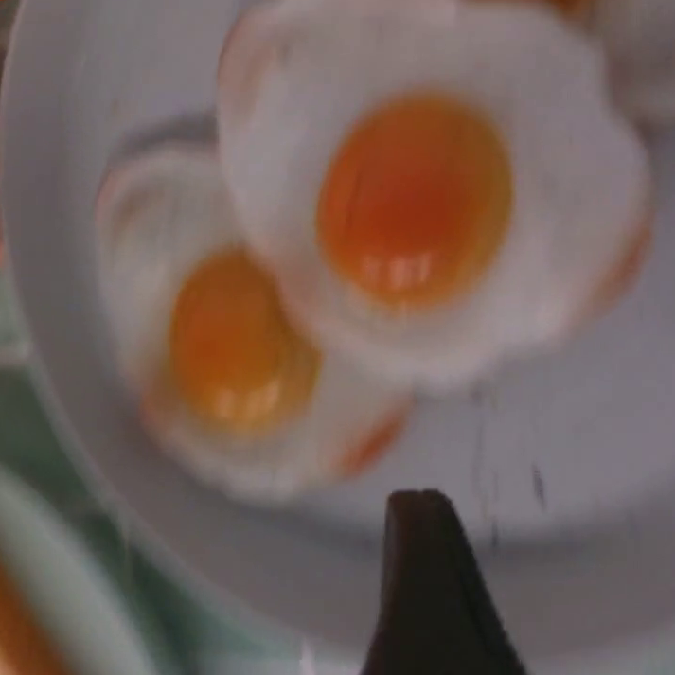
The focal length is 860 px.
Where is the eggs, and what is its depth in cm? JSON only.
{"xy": [417, 193], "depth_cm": 16.4}
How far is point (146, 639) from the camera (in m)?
0.218
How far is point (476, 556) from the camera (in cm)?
18.2
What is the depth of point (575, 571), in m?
0.174
